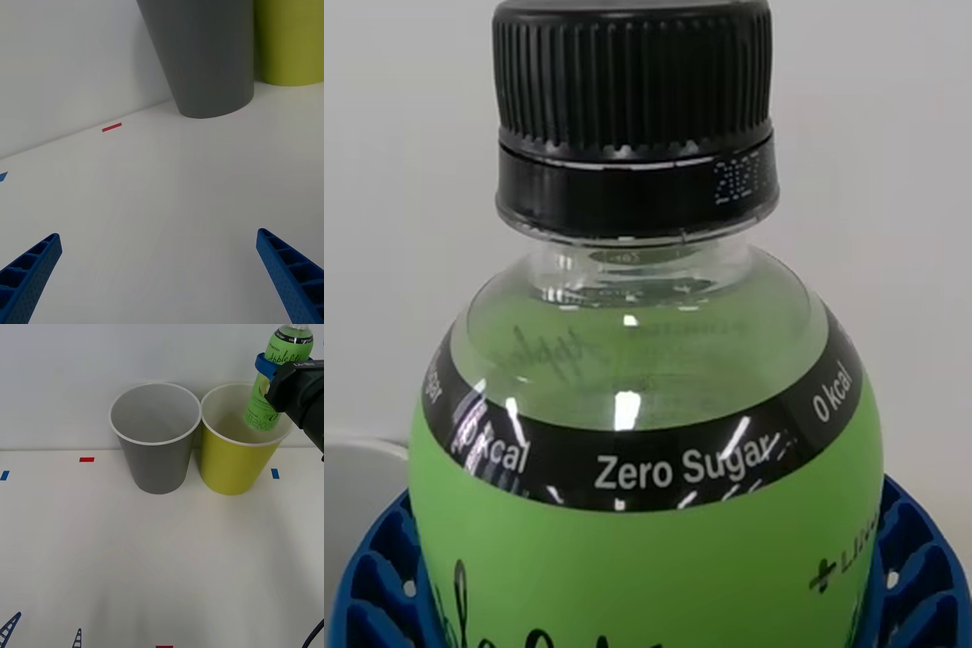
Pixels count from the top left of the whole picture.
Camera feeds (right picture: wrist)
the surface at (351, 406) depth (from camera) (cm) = 36.9
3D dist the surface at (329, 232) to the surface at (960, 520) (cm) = 32.1
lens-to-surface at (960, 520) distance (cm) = 33.6
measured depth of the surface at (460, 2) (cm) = 25.0
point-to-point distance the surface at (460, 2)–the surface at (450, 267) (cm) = 11.5
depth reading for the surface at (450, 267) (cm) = 31.1
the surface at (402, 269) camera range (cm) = 31.6
